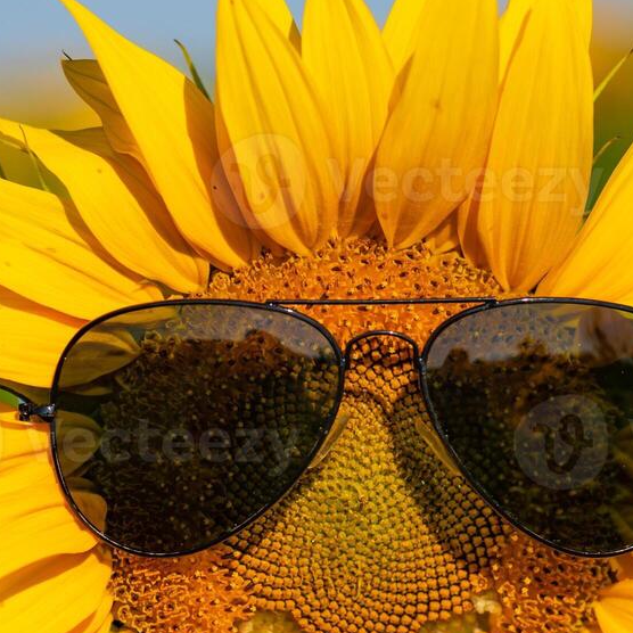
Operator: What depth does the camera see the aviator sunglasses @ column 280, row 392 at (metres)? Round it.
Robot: 0.32 m
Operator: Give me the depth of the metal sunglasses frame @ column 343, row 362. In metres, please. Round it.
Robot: 0.32 m
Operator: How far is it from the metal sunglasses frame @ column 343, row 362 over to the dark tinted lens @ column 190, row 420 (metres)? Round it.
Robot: 0.03 m
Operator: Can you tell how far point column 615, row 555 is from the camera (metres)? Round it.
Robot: 0.33 m
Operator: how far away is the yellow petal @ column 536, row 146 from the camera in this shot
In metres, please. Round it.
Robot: 0.32 m
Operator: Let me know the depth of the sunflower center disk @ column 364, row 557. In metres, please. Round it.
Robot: 0.34 m
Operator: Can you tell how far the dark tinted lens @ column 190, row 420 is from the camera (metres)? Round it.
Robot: 0.32 m
